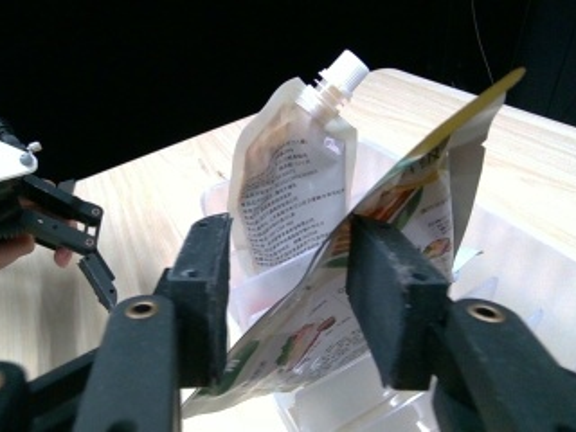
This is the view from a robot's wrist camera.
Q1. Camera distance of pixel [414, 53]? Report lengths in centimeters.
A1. Roughly 133.2cm

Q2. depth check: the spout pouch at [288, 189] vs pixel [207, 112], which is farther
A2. Pixel [207, 112]

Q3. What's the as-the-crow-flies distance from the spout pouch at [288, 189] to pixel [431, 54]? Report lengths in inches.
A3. Roughly 53.1in

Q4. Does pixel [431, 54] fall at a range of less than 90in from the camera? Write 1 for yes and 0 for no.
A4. 1

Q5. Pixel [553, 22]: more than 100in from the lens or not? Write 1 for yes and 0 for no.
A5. 0

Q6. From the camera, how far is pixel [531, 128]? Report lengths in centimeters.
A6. Roughly 44.6cm

